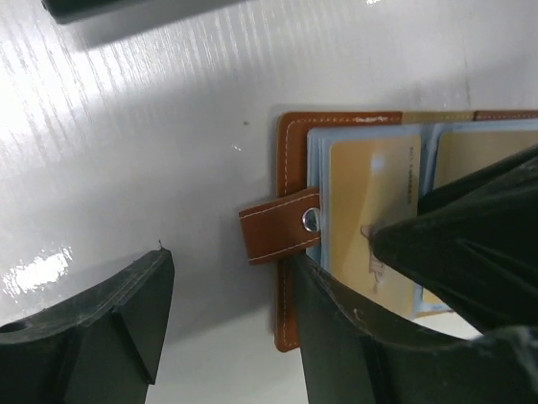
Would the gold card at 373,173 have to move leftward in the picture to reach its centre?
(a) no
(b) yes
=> b
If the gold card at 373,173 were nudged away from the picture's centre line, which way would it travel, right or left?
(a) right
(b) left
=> a
